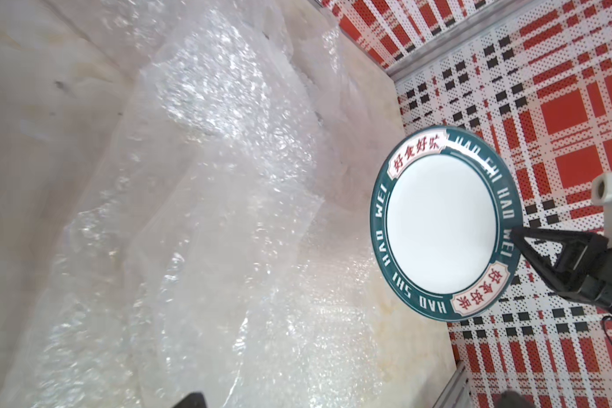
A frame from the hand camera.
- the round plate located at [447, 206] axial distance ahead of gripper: 0.249 m
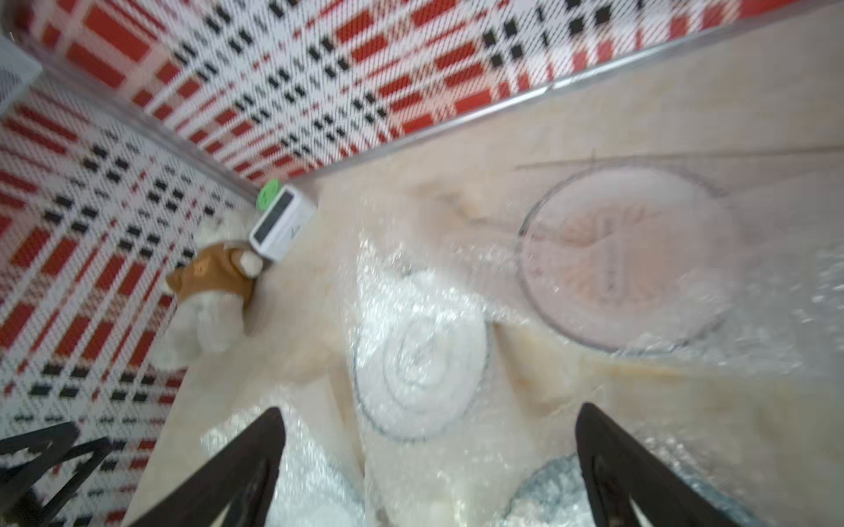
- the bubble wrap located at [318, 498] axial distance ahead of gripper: 0.128 m
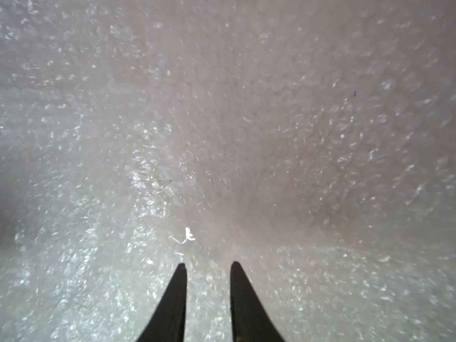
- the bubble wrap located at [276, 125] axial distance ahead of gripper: 0.077 m
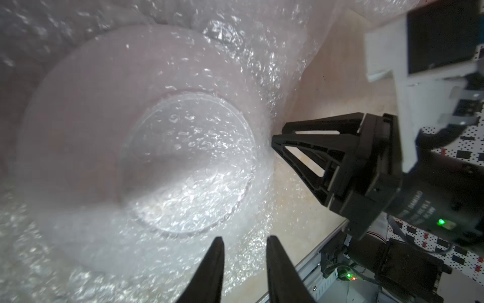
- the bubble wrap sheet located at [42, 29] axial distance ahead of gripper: 0.047 m
